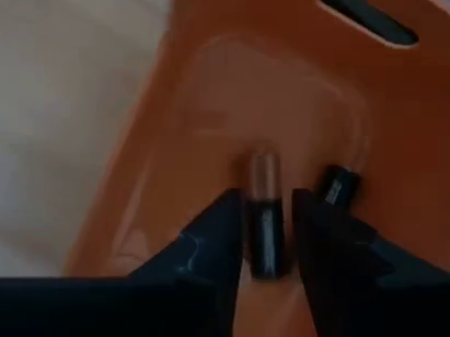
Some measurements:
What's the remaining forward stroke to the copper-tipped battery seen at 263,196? Roughly 22 millimeters.
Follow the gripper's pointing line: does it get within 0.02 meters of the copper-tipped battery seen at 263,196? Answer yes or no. yes
